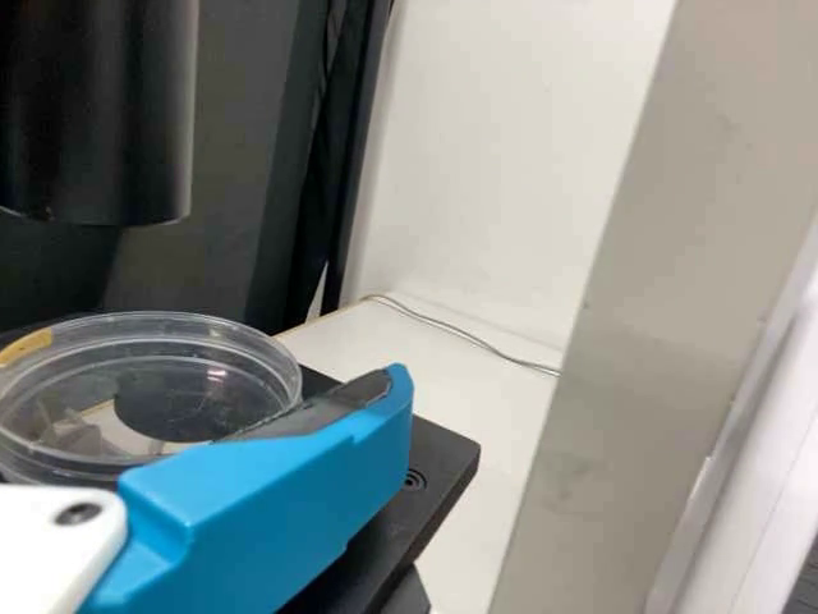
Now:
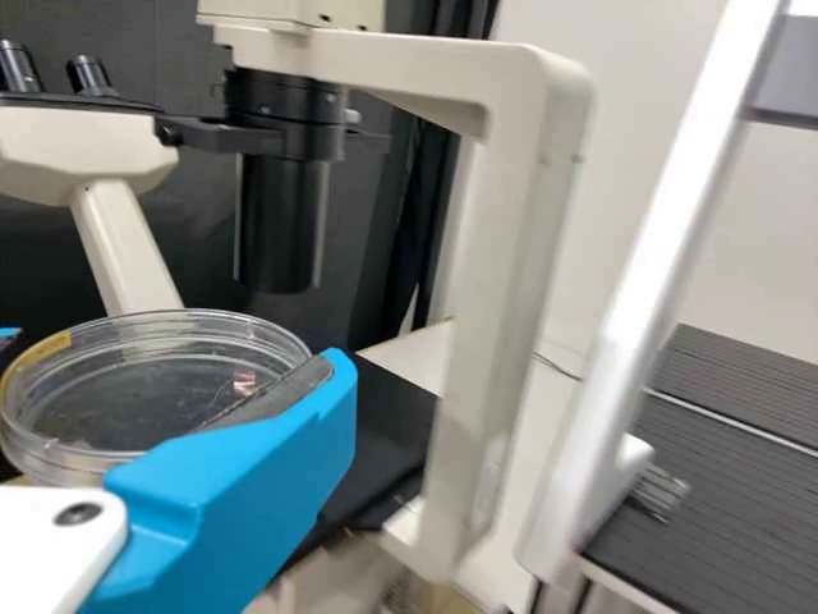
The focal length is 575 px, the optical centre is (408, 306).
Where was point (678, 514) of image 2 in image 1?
out of view
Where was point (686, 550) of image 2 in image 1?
out of view
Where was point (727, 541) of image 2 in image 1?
out of view
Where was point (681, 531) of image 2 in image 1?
out of view
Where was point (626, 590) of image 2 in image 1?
out of view
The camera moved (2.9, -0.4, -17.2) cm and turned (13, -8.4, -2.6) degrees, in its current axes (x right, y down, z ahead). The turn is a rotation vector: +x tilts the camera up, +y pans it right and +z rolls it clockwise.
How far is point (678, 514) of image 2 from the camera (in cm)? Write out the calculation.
Same point in image 1: out of view, so can't triangulate
Depth by eye ≈ 35.3 cm
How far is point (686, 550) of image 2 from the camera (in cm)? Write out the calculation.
Same point in image 1: out of view, so can't triangulate
Depth by eye ≈ 32.2 cm
